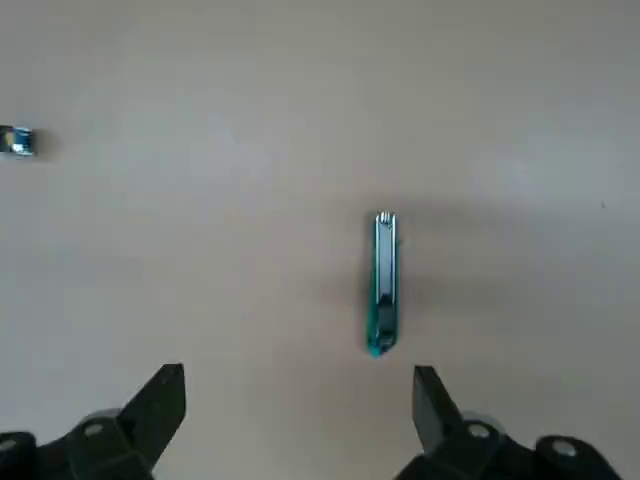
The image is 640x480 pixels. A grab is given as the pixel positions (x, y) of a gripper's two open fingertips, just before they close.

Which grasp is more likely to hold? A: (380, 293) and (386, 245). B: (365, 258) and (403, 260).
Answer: B

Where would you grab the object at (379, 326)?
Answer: [[360, 286], [405, 285]]

